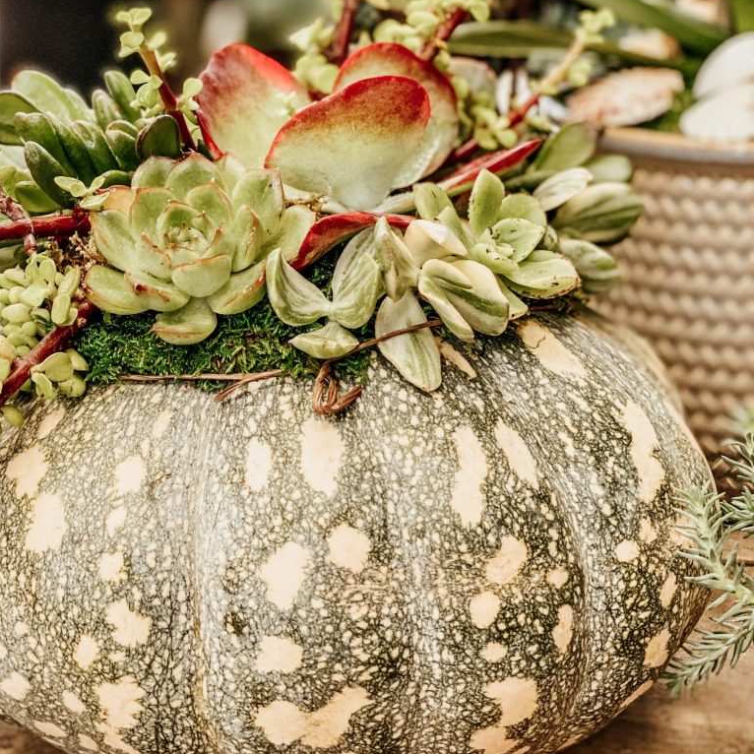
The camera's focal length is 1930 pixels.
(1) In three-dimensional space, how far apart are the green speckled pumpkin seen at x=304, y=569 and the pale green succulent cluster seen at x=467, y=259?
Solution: 10.3 centimetres
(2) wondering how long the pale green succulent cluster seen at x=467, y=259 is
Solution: 11.1 centimetres
